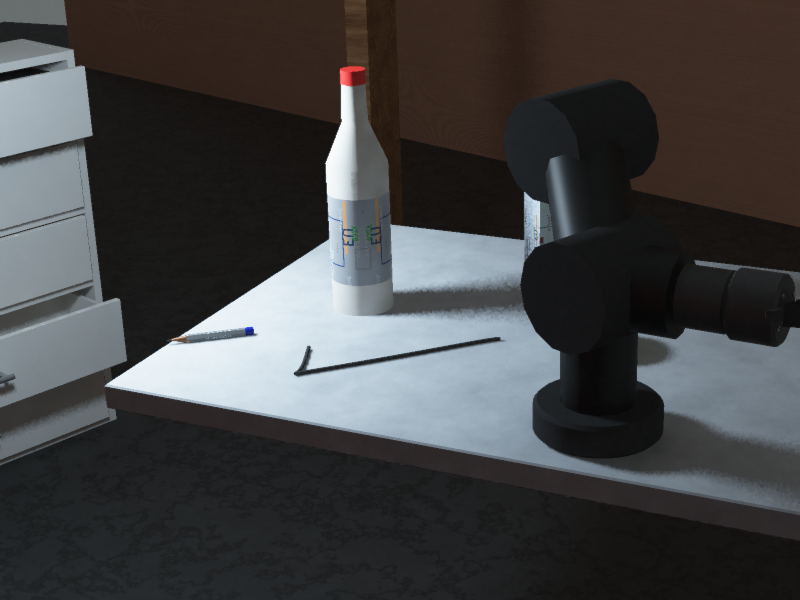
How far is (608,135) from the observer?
1320mm

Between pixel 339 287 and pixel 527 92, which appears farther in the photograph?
pixel 527 92

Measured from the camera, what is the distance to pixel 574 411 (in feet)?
4.65

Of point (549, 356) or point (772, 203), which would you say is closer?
point (549, 356)

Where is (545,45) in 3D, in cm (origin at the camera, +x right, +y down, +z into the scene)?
(45.0, -78.8, 442.0)

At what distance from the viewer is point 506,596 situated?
230.0 centimetres

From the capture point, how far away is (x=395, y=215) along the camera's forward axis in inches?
124.75

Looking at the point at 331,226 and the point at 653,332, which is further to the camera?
the point at 331,226

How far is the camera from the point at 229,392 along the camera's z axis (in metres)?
1.57

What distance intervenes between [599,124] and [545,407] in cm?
29.5

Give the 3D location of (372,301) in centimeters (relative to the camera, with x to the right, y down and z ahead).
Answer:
(-3.4, 0.2, 176.4)

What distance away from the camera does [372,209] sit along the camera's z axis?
1723 millimetres

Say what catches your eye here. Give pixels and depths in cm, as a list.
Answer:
- pencil [214,335]: 171.0 cm

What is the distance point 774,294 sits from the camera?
3.781 ft

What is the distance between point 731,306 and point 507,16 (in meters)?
3.45

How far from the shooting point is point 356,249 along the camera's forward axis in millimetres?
1737

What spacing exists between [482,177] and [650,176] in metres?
0.54

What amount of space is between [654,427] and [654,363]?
0.21m
